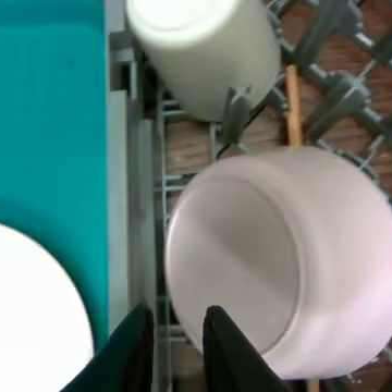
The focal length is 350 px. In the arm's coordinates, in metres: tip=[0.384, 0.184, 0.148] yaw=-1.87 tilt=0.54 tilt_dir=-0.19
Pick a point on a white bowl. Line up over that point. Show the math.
White bowl: at (288, 262)
Where the gripper would land: (187, 284)
Gap right in the image ≈ 0.040 m
Gap up in the image ≈ 0.014 m
Image right, in the arm's axes = (cos(yaw), sin(yaw)) = (cos(-1.87), sin(-1.87)) = (-0.295, -0.956)
Image up, in the arm's axes = (-sin(yaw), cos(yaw)) = (0.956, -0.295)
Move = gap right * image right + gap up * image up = 0.040 * (-0.295, -0.956) + 0.014 * (0.956, -0.295) = (0.002, -0.042) m
Goal = tip + move = (0.384, 0.184) + (0.002, -0.042) = (0.386, 0.142) m
Distance to move = sqrt(0.002^2 + (-0.042)^2) = 0.042 m
Lined up to begin with (within 0.02 m)? 0.042 >= 0.02, so no
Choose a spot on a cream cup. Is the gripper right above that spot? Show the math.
Cream cup: at (206, 49)
Where the gripper would land: (187, 284)
Gap right in the image ≈ 0.009 m
Gap up in the image ≈ 0.107 m
Image right, in the arm's axes = (cos(yaw), sin(yaw)) = (cos(-1.87), sin(-1.87)) = (-0.295, -0.956)
Image up, in the arm's axes = (-sin(yaw), cos(yaw)) = (0.956, -0.295)
Move = gap right * image right + gap up * image up = 0.009 * (-0.295, -0.956) + 0.107 * (0.956, -0.295) = (0.100, -0.040) m
Goal = tip + move = (0.384, 0.184) + (0.100, -0.040) = (0.484, 0.144) m
Distance to move = sqrt(0.100^2 + (-0.040)^2) = 0.108 m
Lined up (within 0.02 m)? 0.108 >= 0.02, so no
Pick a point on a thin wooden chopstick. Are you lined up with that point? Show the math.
Thin wooden chopstick: at (292, 104)
Where the gripper would land: (187, 284)
Gap right in the image ≈ 0.065 m
Gap up in the image ≈ 0.108 m
Image right, in the arm's axes = (cos(yaw), sin(yaw)) = (cos(-1.87), sin(-1.87)) = (-0.295, -0.956)
Image up, in the arm's axes = (-sin(yaw), cos(yaw)) = (0.956, -0.295)
Move = gap right * image right + gap up * image up = 0.065 * (-0.295, -0.956) + 0.108 * (0.956, -0.295) = (0.084, -0.094) m
Goal = tip + move = (0.384, 0.184) + (0.084, -0.094) = (0.468, 0.090) m
Distance to move = sqrt(0.084^2 + (-0.094)^2) = 0.126 m
Lined up (within 0.02 m)? 0.126 >= 0.02, so no
